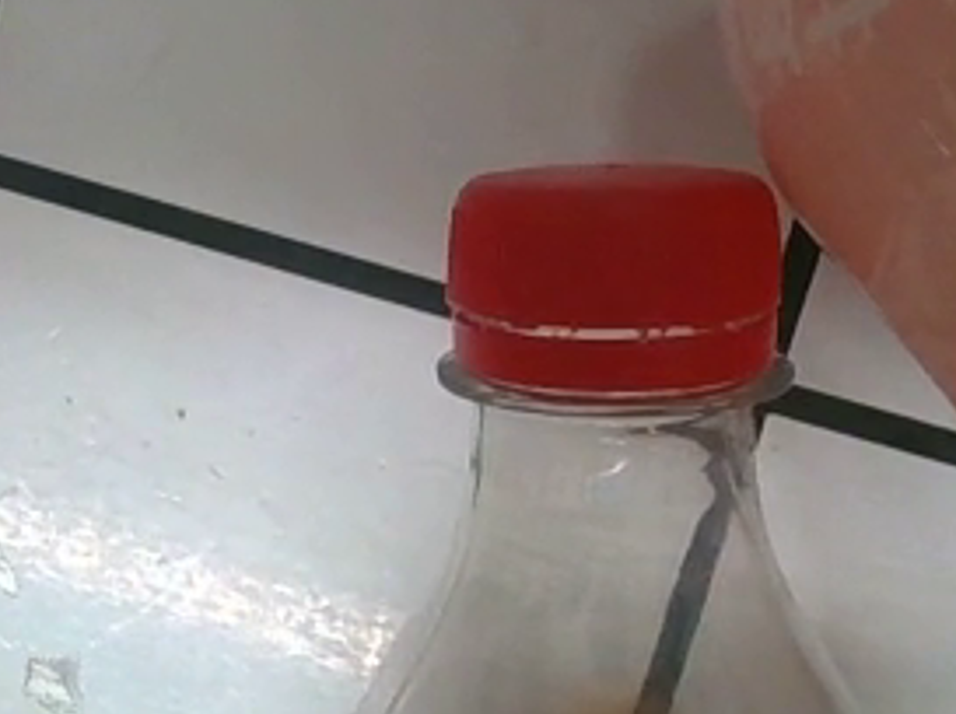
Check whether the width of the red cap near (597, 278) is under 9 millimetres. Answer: no
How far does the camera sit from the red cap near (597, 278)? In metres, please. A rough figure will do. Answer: 0.12 metres
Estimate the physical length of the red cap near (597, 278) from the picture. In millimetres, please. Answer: 29 millimetres
